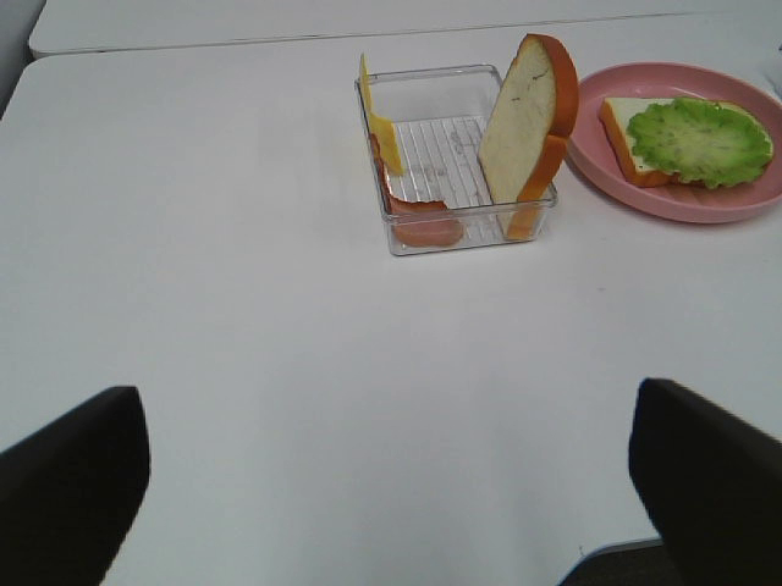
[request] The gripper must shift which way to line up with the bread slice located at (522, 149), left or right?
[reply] right
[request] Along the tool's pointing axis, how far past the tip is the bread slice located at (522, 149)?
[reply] 35.5 centimeters
